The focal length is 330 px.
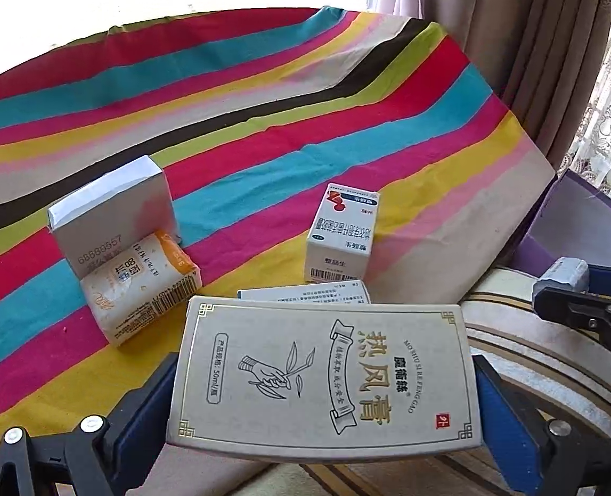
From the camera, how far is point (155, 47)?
456 mm

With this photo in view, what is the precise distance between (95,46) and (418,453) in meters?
0.636

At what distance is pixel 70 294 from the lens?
20.4 centimetres

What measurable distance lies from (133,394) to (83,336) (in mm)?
146

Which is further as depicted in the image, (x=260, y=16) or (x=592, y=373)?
(x=260, y=16)

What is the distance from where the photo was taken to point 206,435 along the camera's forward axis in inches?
3.08

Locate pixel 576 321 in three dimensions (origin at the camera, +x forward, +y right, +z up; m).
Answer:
(0.117, 0.131, -0.035)

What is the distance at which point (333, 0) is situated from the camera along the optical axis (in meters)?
0.630

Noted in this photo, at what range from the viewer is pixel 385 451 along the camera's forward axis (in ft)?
0.248

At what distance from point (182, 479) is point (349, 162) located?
0.321m

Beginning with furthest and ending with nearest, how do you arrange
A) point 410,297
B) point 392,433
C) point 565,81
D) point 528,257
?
1. point 565,81
2. point 528,257
3. point 410,297
4. point 392,433

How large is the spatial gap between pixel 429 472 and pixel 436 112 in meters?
0.519

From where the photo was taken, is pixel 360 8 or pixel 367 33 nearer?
pixel 367 33

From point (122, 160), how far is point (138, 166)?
17.3cm

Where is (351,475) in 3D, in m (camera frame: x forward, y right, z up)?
(0.126, 0.020, -0.106)

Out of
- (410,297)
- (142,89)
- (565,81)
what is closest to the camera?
(410,297)

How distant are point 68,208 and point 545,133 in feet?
3.933

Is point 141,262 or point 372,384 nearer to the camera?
point 372,384

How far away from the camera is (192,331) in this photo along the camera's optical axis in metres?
0.098

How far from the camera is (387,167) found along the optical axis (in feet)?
1.127

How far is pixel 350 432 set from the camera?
7.9cm

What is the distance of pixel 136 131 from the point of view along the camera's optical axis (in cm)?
39.1

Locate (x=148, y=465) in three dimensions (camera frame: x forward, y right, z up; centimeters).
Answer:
(6.8, -4.4, -5.9)
